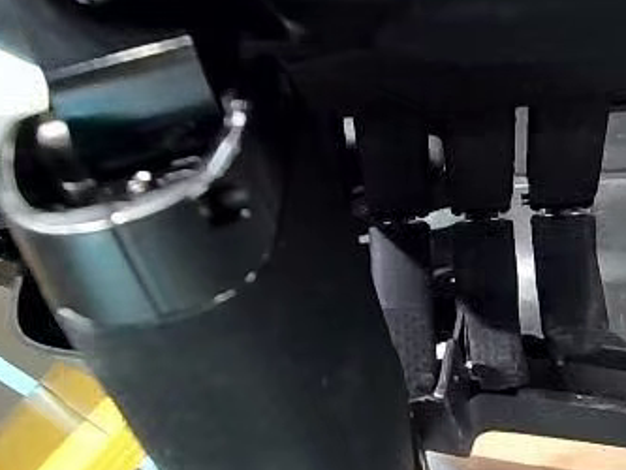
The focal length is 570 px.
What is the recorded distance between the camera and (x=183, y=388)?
0.065 meters

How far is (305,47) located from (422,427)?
77 millimetres

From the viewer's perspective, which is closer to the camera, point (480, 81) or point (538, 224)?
point (480, 81)

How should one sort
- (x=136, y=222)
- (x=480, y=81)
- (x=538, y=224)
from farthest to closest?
(x=538, y=224) → (x=480, y=81) → (x=136, y=222)

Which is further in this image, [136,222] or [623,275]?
[623,275]

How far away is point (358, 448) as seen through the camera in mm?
74

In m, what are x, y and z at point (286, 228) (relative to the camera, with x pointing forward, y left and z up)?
(0.063, 0.003, 0.001)

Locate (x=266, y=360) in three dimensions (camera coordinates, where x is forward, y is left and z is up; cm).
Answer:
(6.4, 0.5, -1.4)

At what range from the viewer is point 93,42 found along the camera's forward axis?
0.195 feet

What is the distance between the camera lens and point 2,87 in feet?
0.523

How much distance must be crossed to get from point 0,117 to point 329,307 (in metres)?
0.117

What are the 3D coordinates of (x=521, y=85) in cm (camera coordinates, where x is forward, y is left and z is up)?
(7.6, -2.8, 2.0)

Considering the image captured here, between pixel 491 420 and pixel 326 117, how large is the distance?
0.074m

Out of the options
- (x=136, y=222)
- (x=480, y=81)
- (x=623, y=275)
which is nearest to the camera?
(x=136, y=222)

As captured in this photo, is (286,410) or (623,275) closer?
(286,410)

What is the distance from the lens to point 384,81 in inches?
2.95

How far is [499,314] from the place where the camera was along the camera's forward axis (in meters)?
0.113

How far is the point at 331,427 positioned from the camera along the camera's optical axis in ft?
0.232

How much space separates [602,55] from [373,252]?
0.221 feet

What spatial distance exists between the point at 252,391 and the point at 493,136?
6.8 cm

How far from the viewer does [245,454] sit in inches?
2.74

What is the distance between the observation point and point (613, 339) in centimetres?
13.1
